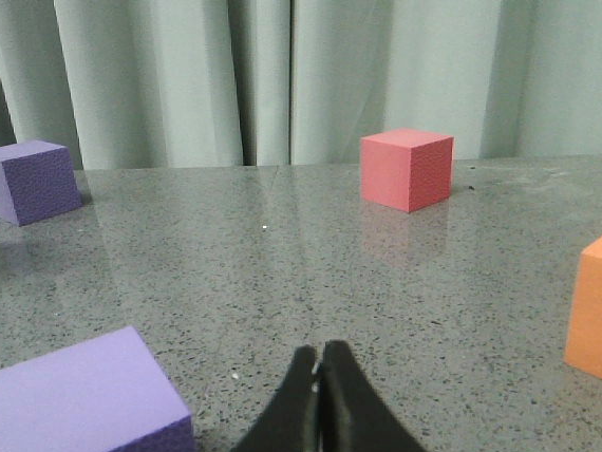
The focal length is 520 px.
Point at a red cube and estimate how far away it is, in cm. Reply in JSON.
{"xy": [406, 167], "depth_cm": 45.2}
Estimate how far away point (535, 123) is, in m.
0.65
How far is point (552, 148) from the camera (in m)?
0.65
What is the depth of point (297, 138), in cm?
62.3
